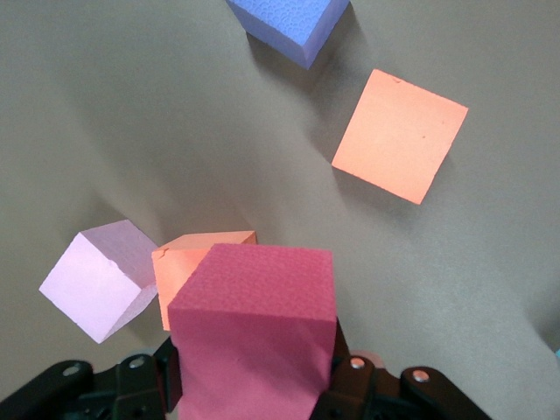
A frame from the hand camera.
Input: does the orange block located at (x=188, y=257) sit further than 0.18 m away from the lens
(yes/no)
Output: yes
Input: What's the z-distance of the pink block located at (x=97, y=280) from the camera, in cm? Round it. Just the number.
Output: 24
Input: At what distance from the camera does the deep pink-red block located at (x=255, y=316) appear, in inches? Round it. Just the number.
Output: 5
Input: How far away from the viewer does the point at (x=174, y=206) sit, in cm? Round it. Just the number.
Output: 29
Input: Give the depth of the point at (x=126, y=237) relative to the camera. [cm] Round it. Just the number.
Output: 27
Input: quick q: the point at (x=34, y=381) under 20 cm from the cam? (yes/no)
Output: yes
